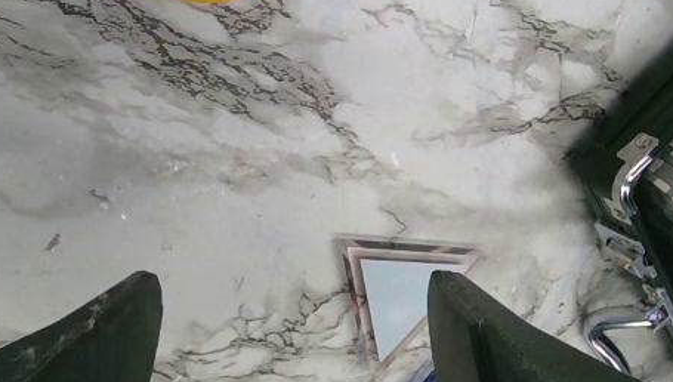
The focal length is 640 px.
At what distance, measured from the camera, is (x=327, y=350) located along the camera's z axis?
26.1 centimetres

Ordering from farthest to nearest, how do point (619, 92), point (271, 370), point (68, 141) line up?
point (619, 92)
point (271, 370)
point (68, 141)

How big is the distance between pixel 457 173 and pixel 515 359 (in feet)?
0.55

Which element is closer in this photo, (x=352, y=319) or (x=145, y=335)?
(x=145, y=335)

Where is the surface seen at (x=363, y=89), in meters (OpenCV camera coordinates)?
(0.009, -0.034, 0.218)

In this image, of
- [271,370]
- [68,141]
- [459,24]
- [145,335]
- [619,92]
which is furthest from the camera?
[619,92]

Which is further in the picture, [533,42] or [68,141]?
[533,42]

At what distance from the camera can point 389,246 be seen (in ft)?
0.83

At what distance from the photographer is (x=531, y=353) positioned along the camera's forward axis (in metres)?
0.09

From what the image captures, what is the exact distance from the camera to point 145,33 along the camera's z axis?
0.18 meters

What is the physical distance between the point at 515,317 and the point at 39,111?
137 millimetres

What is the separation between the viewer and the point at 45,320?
0.20 metres

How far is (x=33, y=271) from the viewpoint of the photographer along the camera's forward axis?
0.19 meters

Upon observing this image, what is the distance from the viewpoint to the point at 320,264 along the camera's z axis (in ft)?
0.79

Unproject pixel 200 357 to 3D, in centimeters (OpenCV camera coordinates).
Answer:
(-5.0, 6.1, 23.3)

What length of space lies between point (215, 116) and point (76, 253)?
60 millimetres

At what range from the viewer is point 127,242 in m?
0.20

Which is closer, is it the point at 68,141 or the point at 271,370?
the point at 68,141

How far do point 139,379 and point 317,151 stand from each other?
0.367 ft

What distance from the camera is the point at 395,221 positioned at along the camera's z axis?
0.817ft

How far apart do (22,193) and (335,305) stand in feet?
0.40

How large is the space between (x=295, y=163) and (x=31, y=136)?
0.270 feet

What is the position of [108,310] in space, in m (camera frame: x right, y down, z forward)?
(-0.041, 0.021, 0.113)
